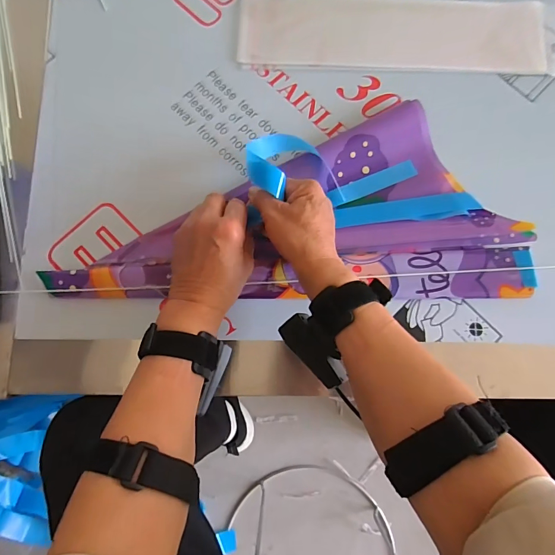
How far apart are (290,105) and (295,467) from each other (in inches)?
28.00

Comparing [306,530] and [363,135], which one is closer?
[363,135]

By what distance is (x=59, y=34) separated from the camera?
449mm

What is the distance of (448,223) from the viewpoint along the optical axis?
394mm

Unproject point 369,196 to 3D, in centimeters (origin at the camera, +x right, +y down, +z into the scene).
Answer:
(10.1, -8.8, 41.2)

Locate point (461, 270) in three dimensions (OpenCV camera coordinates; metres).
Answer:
(0.192, -0.008, 0.392)

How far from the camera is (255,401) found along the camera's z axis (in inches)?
31.96

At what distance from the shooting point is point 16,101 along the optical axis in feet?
1.448

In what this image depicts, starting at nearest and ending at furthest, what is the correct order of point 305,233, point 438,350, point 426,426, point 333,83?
point 426,426
point 305,233
point 438,350
point 333,83

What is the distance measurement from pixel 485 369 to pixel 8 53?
0.653m

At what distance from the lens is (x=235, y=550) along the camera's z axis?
761mm

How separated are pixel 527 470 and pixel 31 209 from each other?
49.6 cm

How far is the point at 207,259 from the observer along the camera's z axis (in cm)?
32.5

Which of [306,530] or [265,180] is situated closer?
[265,180]

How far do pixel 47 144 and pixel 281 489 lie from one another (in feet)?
2.493

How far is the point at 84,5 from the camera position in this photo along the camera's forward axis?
1.492ft

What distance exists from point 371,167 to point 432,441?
297mm

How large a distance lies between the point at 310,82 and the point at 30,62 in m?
0.337

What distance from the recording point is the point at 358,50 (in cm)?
44.2

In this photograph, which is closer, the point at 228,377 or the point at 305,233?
the point at 305,233

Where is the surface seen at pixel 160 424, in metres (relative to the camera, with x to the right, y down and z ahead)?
(-0.082, 0.104, 0.264)

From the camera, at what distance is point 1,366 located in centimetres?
38.9

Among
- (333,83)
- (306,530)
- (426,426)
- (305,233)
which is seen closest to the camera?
(426,426)
